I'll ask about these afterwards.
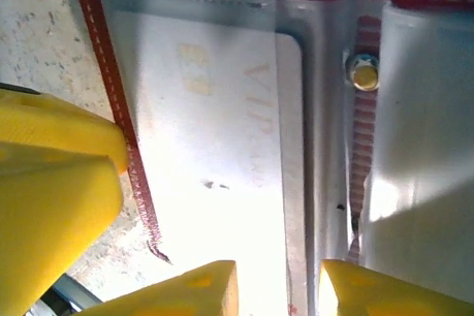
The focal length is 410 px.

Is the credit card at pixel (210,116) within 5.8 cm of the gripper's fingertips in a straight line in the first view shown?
yes
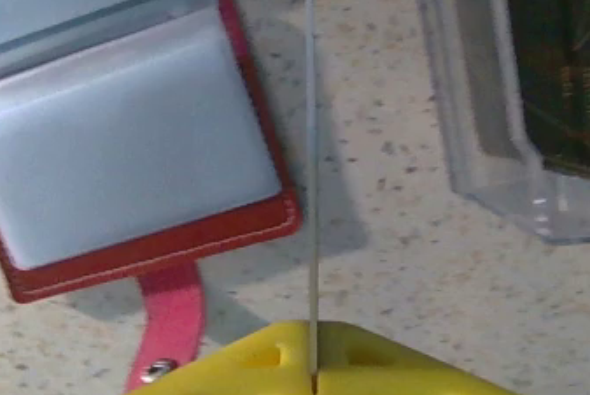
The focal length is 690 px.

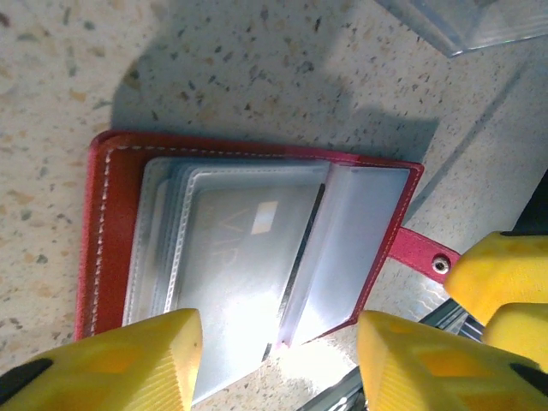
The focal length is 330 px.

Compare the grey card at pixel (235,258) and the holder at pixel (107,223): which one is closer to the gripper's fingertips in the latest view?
the grey card
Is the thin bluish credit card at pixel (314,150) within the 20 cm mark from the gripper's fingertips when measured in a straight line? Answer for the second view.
yes
